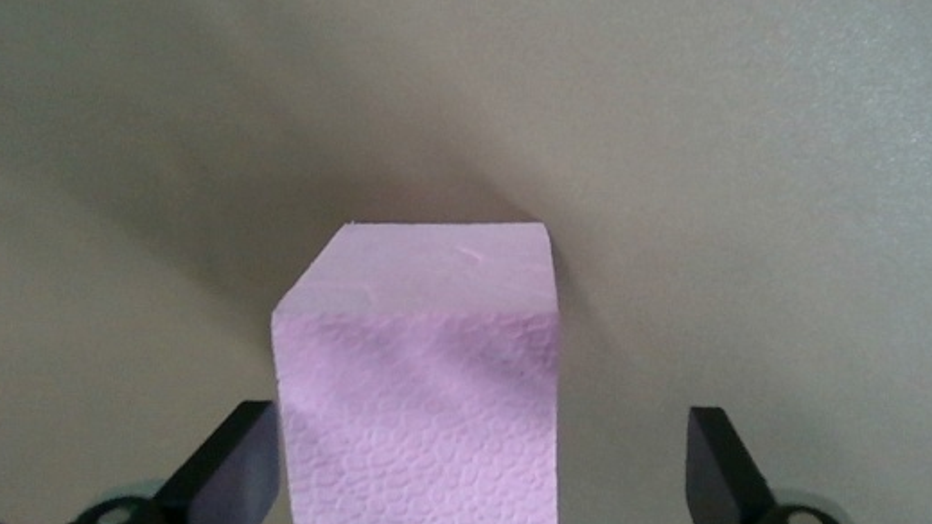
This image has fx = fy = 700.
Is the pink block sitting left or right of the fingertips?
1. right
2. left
2. left
